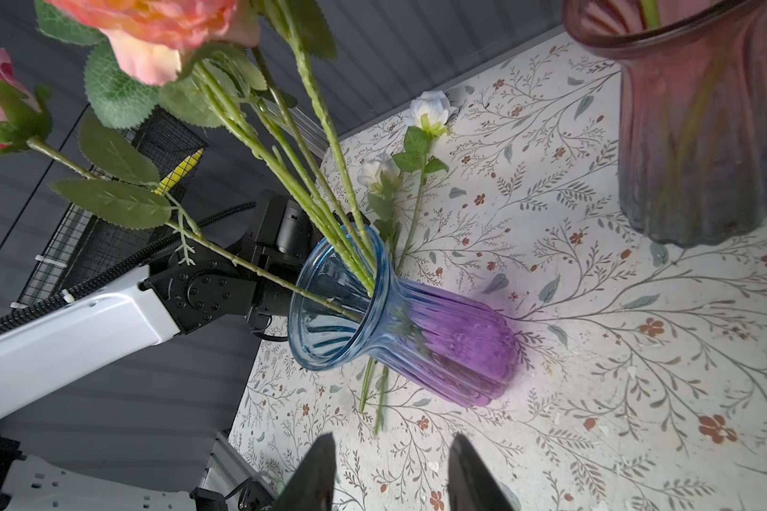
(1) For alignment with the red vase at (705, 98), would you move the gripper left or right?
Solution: Right, no doubt.
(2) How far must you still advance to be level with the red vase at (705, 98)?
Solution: 12.4 cm or so.
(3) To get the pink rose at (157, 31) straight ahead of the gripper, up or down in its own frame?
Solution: Move up.
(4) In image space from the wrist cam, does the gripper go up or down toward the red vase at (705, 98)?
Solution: Needs to go up.
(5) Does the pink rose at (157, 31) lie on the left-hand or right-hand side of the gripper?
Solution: The pink rose at (157, 31)? left.
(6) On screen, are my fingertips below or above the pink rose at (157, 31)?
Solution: The fingertips appear below the pink rose at (157, 31) in the photo.
